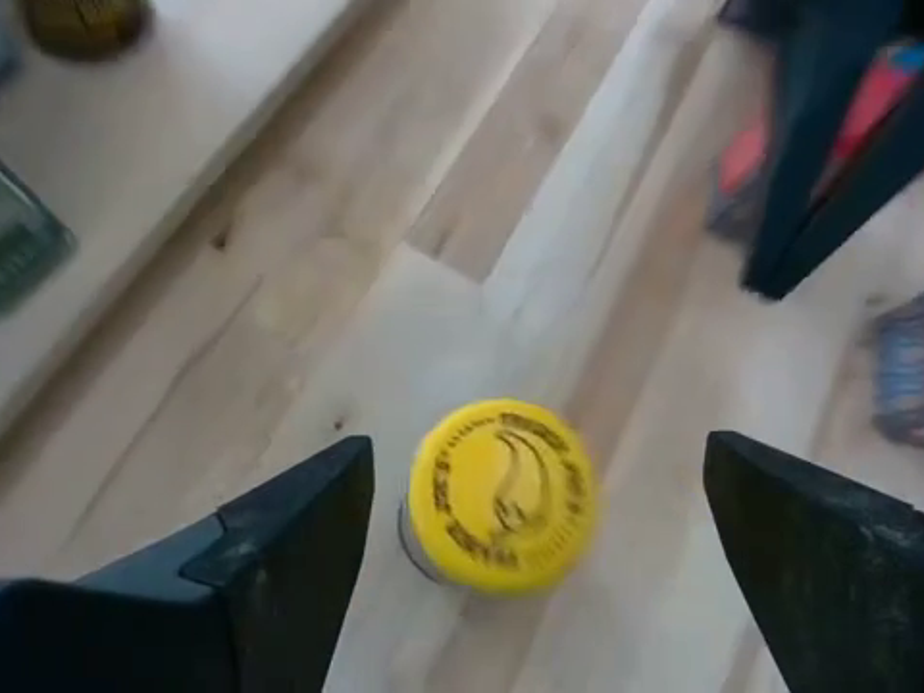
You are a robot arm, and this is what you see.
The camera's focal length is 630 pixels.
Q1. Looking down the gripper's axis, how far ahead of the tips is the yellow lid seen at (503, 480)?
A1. ~1.5 in

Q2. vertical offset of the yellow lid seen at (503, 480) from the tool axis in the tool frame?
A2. Down by 1.1 in

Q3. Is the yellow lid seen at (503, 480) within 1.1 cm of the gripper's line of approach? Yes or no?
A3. No

